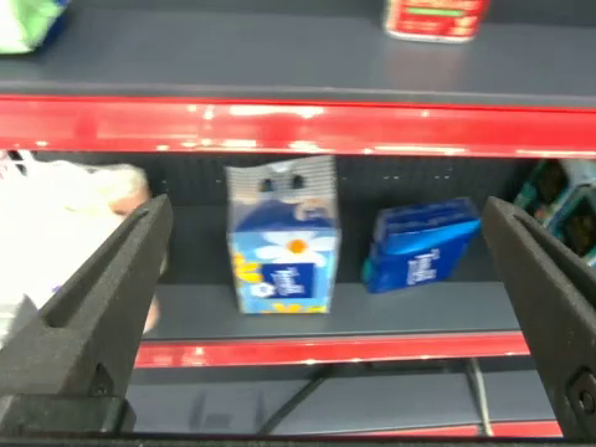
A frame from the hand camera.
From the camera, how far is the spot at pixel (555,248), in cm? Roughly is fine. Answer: 10 centimeters
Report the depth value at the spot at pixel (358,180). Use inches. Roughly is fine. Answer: 30 inches
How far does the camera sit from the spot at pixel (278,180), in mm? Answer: 498 millimeters
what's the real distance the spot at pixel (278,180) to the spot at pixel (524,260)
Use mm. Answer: 405 millimeters
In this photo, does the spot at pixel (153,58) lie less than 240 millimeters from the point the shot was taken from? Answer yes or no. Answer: No
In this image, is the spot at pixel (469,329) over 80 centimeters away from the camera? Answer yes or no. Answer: No
